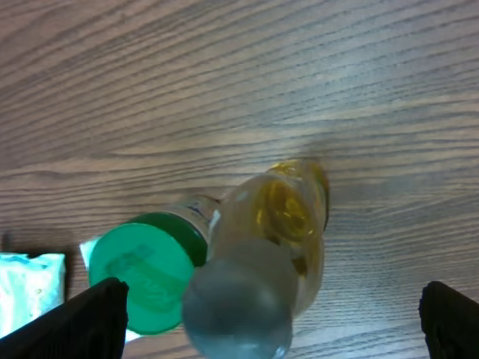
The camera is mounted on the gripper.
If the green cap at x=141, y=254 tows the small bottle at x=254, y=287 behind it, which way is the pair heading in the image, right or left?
left
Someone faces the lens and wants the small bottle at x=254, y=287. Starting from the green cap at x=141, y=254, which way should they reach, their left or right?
left
